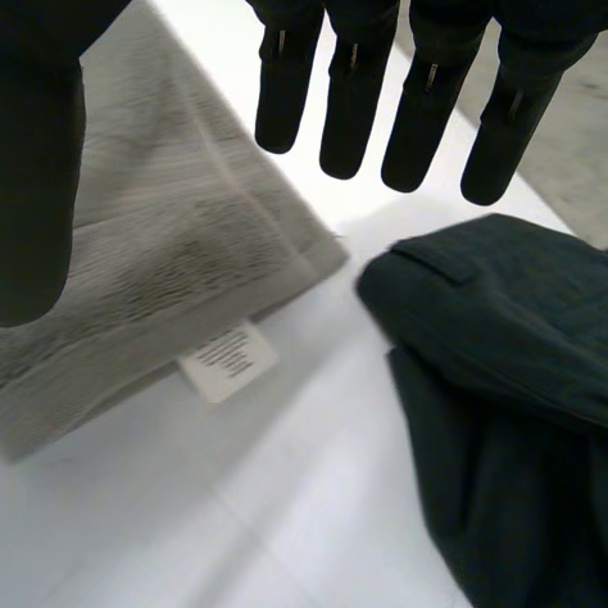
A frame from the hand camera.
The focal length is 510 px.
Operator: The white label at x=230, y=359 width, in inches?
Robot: I'd estimate 1.0 in.
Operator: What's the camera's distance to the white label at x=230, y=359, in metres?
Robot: It's roughly 0.238 m from the lens.
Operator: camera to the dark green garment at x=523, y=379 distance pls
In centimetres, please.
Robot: I'd estimate 22.0 cm.
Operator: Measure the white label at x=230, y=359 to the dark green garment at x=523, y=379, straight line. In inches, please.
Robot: Roughly 5.2 in.
